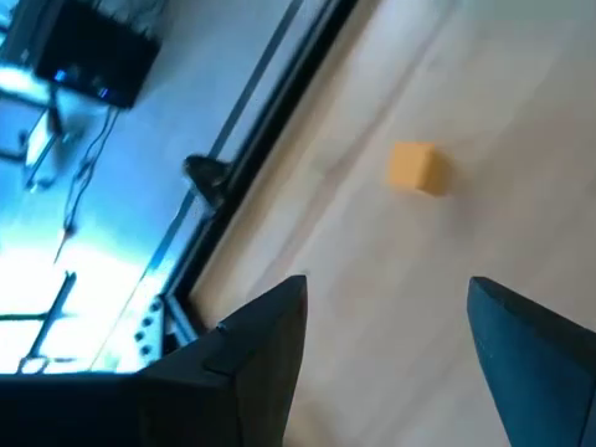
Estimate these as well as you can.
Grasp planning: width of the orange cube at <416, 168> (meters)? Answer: About 0.045 m
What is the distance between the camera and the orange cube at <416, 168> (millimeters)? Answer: About 260 mm
